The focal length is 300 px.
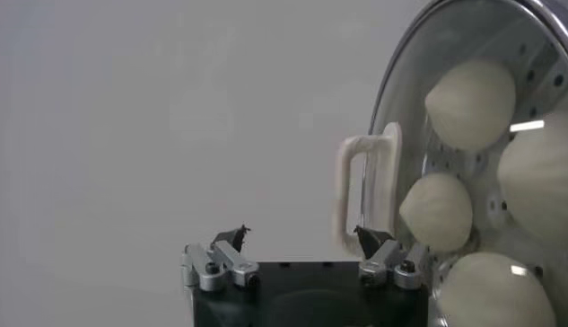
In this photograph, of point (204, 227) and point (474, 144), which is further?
point (204, 227)

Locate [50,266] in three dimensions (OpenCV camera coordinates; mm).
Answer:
(-425, 187, 534)

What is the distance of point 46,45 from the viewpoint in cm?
59.5

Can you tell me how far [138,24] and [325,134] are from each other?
0.448 m

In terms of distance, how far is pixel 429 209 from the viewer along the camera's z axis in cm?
27.3

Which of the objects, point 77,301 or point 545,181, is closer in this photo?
point 545,181

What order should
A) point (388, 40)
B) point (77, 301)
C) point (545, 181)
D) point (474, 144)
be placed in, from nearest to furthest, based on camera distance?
point (545, 181)
point (474, 144)
point (77, 301)
point (388, 40)

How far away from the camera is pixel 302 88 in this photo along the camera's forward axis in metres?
0.607

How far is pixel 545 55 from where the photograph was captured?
20.9cm

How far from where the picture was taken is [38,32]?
59.7cm

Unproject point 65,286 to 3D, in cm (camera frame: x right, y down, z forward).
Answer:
(-39.6, 22.1, 53.0)

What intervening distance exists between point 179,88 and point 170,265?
0.344m

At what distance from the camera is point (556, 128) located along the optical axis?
148 millimetres

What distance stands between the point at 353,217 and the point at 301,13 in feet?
1.445

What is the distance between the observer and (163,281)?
1.779 ft

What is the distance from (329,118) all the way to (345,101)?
49 millimetres

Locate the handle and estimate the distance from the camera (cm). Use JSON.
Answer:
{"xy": [367, 189], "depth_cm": 33.4}

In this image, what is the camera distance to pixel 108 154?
57.0cm
